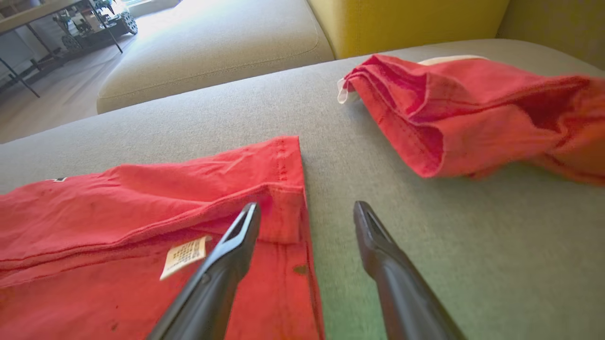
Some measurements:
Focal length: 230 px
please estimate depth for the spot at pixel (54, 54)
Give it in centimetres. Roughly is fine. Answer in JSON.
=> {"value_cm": 211}
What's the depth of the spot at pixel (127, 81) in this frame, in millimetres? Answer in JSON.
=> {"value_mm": 506}
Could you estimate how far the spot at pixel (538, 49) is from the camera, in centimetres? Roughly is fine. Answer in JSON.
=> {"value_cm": 29}
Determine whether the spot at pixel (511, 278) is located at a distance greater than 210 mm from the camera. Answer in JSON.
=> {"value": false}
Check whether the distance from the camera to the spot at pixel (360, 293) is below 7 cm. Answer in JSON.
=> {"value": false}
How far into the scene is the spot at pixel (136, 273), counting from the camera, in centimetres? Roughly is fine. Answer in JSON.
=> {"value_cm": 14}
